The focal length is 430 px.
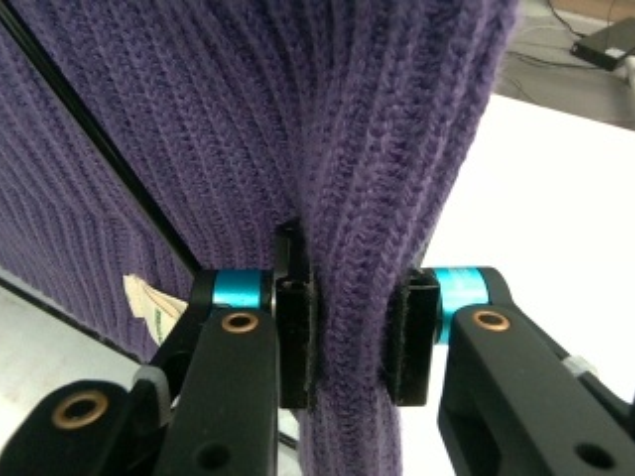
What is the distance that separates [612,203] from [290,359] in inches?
9.75

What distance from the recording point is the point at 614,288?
0.704ft

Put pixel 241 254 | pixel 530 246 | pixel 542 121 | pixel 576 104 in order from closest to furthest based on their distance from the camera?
1. pixel 241 254
2. pixel 530 246
3. pixel 542 121
4. pixel 576 104

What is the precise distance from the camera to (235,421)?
0.05 metres

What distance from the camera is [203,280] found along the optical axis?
85mm

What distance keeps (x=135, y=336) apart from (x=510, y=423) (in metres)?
0.14

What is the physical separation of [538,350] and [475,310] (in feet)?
0.04

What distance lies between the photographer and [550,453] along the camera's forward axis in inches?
1.85

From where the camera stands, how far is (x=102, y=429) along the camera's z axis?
49mm

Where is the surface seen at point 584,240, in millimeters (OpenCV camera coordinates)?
(140, 2, 234)

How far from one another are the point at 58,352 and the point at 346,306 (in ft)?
0.50

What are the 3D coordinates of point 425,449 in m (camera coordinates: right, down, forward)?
(0.039, 0.078, 0.160)

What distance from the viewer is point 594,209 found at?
25.0 centimetres

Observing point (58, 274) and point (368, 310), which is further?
point (58, 274)

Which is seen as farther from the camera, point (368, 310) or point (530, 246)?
point (530, 246)

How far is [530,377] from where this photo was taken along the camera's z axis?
0.192 feet

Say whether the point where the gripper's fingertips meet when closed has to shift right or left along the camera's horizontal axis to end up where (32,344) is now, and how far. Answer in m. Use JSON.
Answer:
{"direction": "left", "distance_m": 0.123}

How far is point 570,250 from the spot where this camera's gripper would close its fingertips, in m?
0.17

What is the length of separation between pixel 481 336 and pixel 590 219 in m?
0.22

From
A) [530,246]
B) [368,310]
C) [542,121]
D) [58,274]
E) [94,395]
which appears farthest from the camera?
[542,121]

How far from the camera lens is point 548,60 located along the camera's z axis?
1.74 metres

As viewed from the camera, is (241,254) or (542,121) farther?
(542,121)

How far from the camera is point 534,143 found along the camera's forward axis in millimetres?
287

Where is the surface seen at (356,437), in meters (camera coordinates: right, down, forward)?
(0.008, 0.041, 0.088)

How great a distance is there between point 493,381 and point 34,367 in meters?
0.18

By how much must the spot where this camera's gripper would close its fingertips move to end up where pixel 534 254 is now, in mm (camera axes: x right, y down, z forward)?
(108, 2, 113)

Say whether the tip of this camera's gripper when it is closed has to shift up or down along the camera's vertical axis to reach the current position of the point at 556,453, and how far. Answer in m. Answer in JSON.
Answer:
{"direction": "down", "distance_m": 0.017}
